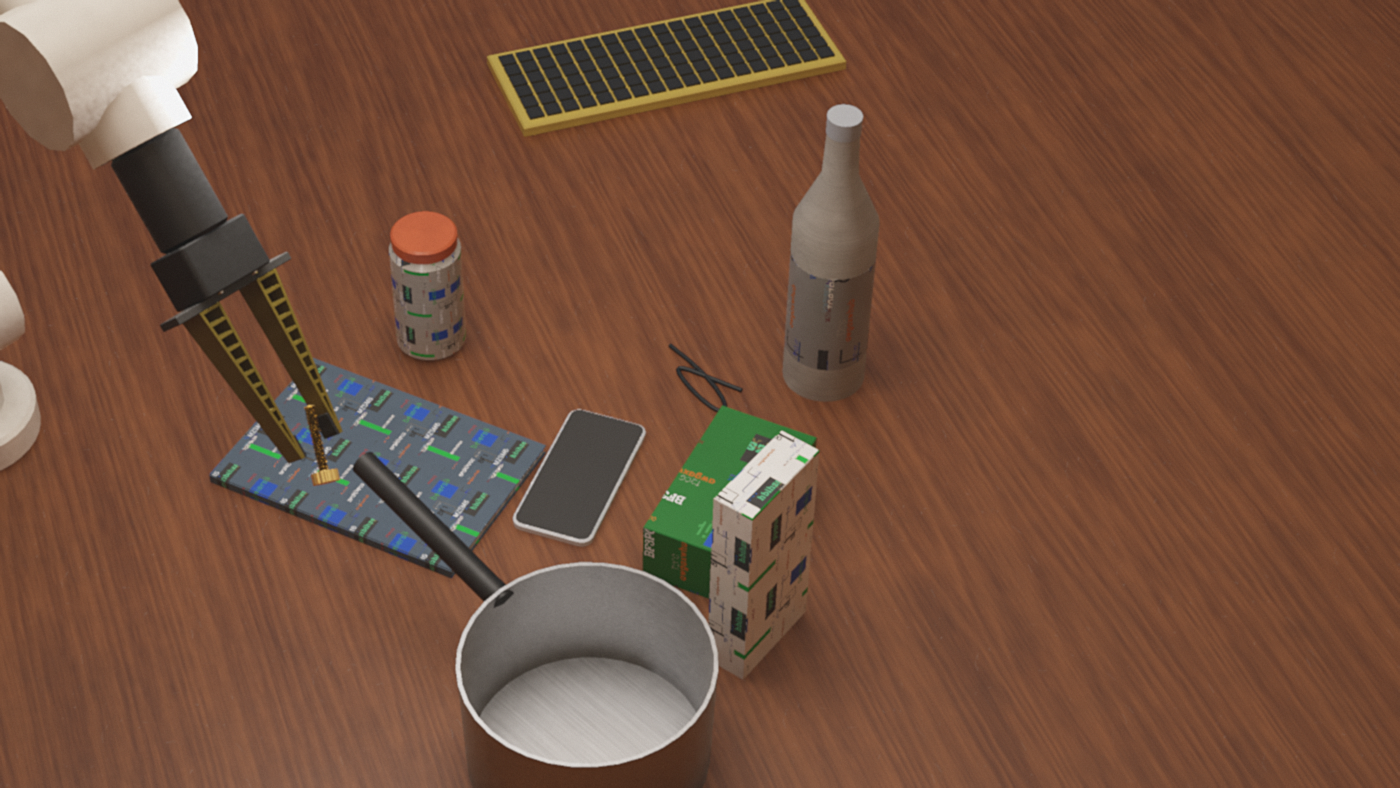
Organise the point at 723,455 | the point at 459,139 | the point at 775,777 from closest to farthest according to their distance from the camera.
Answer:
1. the point at 775,777
2. the point at 723,455
3. the point at 459,139

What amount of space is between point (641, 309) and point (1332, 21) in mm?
896

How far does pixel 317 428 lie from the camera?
67.01 inches

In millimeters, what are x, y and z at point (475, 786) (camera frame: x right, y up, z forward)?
(-175, -306, 1888)

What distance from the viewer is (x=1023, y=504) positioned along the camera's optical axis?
7.002 ft

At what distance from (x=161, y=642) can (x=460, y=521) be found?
272 mm

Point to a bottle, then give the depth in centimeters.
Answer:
(831, 271), 210.8 centimeters

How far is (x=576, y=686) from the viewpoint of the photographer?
1972 mm

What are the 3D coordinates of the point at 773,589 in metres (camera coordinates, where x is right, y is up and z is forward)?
(0.059, -0.158, 1.953)

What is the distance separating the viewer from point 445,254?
85.10 inches

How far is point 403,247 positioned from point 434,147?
1.105ft

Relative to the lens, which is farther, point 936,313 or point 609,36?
point 609,36

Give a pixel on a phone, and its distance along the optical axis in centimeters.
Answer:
[579, 478], 213.2 centimeters

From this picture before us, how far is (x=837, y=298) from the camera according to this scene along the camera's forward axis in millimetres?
2130

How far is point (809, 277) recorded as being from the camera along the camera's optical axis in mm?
2122

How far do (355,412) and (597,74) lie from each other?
0.538 meters

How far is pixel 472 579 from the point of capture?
6.250 feet

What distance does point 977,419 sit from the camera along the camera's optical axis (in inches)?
86.94

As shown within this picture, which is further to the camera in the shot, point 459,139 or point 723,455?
point 459,139
